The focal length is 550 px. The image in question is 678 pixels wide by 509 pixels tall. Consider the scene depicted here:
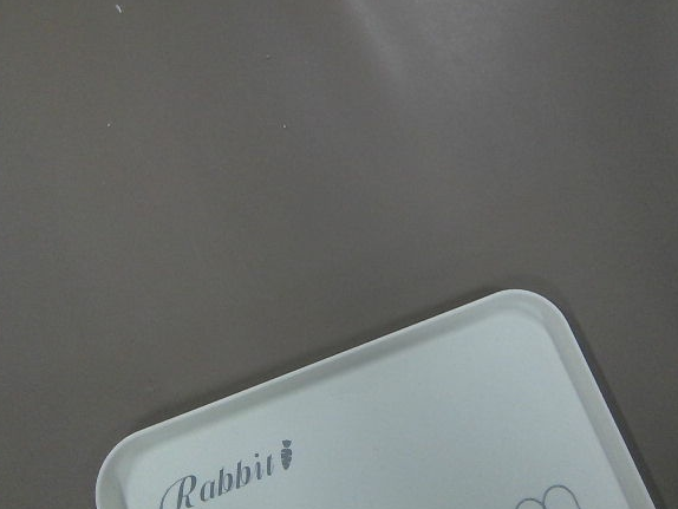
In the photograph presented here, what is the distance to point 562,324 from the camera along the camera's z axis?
34.7 cm

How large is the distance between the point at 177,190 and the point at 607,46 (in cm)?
33.1

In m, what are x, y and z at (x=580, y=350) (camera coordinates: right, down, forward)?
(0.156, 0.062, 0.354)

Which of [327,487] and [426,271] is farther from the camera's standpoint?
[426,271]

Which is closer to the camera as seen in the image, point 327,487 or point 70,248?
point 327,487

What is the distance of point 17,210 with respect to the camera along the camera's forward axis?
1.228ft

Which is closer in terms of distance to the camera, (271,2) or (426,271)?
(426,271)

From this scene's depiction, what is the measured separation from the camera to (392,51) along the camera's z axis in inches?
15.98

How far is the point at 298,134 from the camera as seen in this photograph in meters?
0.389

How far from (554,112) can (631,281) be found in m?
0.130

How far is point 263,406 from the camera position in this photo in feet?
1.122

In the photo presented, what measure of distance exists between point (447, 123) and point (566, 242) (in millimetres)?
117

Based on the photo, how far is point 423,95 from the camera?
1.304 feet

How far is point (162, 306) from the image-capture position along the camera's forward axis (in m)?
0.359

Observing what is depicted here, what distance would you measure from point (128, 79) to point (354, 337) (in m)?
0.246

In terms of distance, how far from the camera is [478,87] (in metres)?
0.399

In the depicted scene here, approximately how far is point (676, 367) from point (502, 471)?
133 millimetres

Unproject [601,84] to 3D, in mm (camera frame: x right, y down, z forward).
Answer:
(192, -124, 401)

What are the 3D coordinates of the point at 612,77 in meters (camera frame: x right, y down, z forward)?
(0.200, -0.130, 0.402)

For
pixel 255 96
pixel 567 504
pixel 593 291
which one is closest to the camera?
pixel 567 504

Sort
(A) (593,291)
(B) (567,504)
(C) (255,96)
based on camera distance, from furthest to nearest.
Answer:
(C) (255,96) → (A) (593,291) → (B) (567,504)

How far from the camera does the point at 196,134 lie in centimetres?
38.9

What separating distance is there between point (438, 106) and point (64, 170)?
266 millimetres
